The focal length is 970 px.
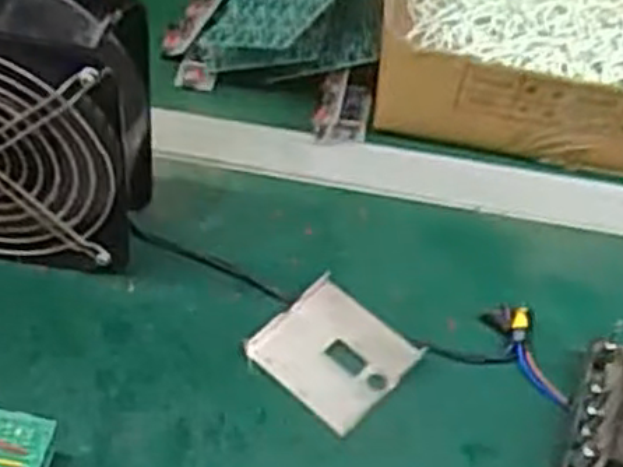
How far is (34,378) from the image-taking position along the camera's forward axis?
18.93 inches

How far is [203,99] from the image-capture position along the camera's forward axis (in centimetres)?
64.1

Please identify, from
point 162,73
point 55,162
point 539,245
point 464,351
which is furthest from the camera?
point 162,73

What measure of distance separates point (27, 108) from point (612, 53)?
419 mm

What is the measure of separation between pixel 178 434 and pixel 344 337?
10.1 cm

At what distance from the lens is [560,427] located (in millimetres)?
487

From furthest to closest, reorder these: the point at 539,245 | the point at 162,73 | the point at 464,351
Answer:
1. the point at 162,73
2. the point at 539,245
3. the point at 464,351

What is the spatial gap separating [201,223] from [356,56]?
6.25 inches

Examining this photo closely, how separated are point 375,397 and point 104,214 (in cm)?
16.5

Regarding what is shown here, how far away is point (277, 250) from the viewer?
0.542 m

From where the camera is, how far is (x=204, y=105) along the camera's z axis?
0.636 metres

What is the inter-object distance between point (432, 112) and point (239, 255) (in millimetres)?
159

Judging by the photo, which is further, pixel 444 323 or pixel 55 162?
pixel 444 323

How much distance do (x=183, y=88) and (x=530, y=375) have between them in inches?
11.68

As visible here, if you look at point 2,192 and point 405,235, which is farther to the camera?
point 405,235

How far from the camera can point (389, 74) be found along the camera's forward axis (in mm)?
589

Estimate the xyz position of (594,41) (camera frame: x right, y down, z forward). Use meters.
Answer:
(0.194, -0.132, 0.676)

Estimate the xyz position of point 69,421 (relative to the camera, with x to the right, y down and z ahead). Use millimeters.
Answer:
(-116, 90, 465)

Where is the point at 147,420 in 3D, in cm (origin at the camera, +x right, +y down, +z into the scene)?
(-7.9, 8.9, 46.8)

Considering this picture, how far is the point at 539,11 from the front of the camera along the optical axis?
2.274 ft

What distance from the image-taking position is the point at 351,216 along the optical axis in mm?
572

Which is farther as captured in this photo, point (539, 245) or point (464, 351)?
point (539, 245)

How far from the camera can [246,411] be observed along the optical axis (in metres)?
0.476
